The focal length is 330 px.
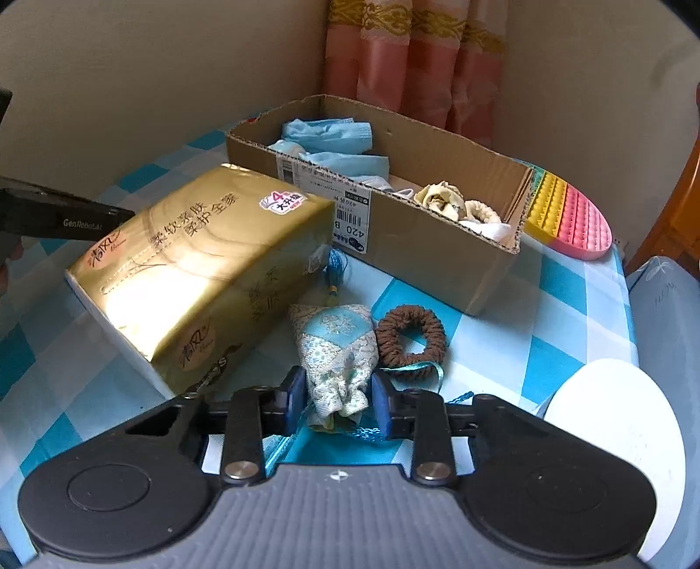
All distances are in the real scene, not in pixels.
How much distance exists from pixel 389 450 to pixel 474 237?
0.123m

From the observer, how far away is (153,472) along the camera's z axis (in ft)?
0.159

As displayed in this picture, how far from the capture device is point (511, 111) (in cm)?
77.8

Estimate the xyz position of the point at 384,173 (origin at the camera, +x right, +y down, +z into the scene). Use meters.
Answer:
(0.038, -0.111, 0.266)

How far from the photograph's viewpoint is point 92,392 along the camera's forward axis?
14.8 cm

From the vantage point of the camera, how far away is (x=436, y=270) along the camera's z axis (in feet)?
0.662

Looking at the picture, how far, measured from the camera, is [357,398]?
0.484ft

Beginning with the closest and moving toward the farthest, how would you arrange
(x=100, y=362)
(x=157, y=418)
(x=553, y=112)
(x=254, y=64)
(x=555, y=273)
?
(x=157, y=418)
(x=100, y=362)
(x=555, y=273)
(x=254, y=64)
(x=553, y=112)

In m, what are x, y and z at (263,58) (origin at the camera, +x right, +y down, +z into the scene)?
(-0.119, -0.375, 0.392)

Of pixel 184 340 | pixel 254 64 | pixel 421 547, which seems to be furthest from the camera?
pixel 254 64

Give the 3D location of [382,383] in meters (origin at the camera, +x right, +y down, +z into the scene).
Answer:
(0.016, 0.032, 0.122)

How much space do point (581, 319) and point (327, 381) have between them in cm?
22.6

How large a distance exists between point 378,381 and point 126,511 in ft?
0.339

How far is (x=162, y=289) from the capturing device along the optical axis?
12.7cm

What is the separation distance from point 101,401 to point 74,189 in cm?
26.1

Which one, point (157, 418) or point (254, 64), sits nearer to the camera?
point (157, 418)

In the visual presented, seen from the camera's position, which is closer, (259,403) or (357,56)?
(259,403)

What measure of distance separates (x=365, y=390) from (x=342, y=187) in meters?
0.123

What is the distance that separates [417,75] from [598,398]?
1.835 ft

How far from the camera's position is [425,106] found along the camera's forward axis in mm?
495

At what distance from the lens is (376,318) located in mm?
205

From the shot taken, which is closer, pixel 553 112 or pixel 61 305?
pixel 61 305

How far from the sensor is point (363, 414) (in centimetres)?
15.5
